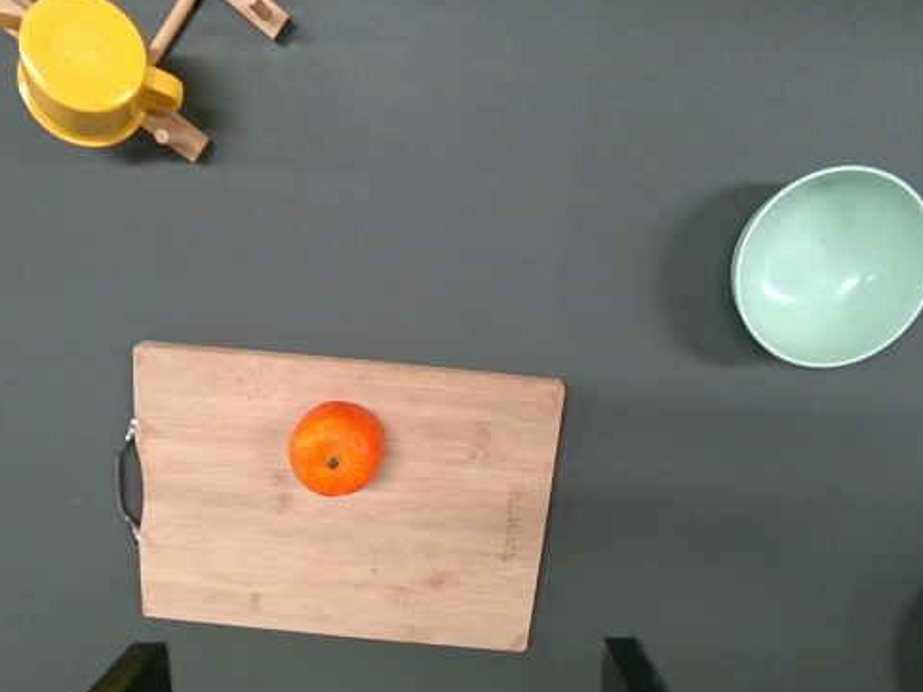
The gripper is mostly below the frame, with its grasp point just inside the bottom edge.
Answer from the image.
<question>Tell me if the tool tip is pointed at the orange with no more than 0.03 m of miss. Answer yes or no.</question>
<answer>no</answer>
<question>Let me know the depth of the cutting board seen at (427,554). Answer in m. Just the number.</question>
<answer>0.605</answer>
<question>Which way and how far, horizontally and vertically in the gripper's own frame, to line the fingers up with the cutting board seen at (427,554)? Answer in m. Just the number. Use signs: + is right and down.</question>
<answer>(0.003, 0.095)</answer>
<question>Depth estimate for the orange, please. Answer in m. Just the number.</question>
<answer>0.522</answer>
